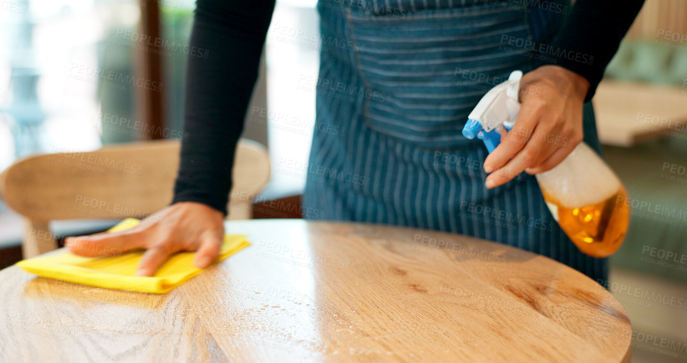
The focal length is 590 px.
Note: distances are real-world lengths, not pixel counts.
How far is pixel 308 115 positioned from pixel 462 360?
9.17 feet

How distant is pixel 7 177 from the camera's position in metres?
1.02

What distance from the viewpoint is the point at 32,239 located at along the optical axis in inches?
41.1

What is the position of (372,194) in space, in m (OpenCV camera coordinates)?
(0.05, 0.02, 0.93)

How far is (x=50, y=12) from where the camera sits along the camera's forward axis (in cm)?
214

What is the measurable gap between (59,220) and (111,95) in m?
1.42

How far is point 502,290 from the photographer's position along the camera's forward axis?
0.64 meters

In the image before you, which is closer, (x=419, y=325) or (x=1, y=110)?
(x=419, y=325)

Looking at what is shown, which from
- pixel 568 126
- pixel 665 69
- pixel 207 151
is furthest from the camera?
pixel 665 69

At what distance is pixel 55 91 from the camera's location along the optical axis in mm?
2234

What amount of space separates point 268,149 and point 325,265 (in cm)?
228

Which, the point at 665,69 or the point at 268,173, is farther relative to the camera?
the point at 665,69

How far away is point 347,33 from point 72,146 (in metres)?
1.79

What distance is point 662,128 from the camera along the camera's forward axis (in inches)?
70.3

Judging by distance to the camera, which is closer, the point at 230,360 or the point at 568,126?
the point at 230,360

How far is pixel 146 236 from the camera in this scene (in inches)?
29.3

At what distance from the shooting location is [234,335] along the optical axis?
20.9 inches

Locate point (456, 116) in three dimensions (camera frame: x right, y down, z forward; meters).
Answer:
(0.15, -0.09, 0.82)

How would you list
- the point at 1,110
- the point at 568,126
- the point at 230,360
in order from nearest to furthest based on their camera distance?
the point at 230,360
the point at 568,126
the point at 1,110

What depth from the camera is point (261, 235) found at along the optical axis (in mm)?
857

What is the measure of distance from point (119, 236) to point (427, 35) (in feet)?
1.58

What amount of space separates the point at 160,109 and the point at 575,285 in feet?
6.96

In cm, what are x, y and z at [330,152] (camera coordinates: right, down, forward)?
(-2, -5, 95)
